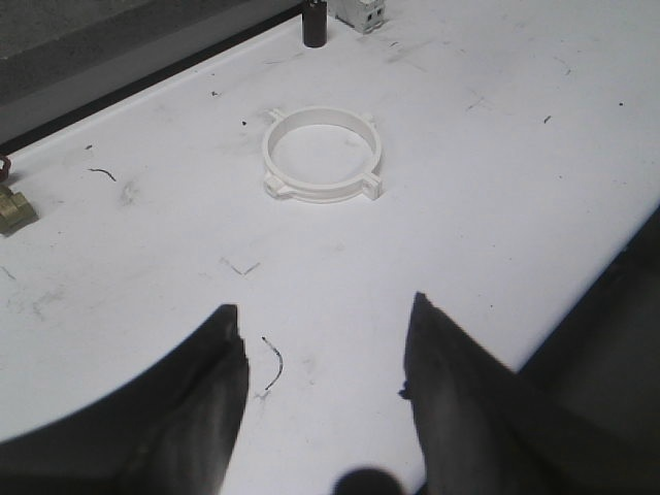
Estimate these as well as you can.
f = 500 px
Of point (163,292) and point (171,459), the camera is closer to point (171,459).
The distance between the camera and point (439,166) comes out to 51.4 centimeters.
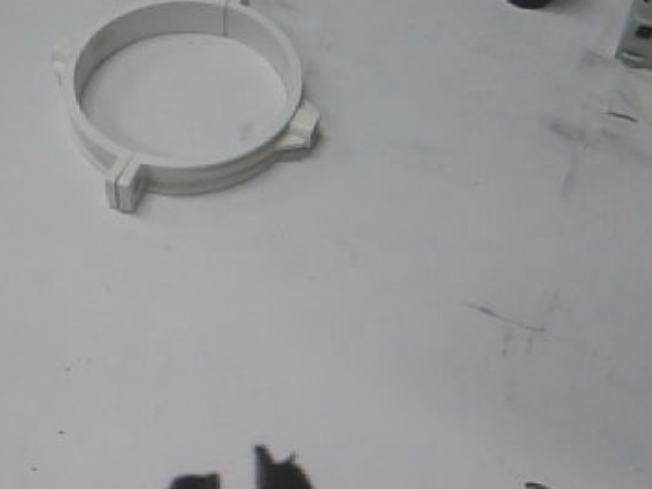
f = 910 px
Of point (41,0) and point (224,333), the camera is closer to point (224,333).
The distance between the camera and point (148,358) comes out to 38.4 centimeters.
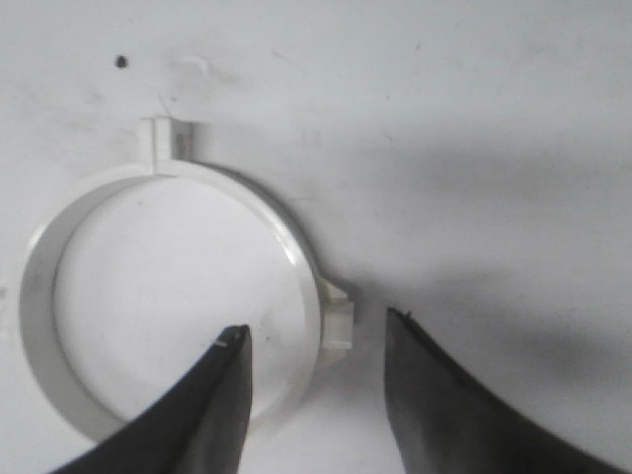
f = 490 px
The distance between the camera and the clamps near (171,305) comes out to 20.1 centimeters.
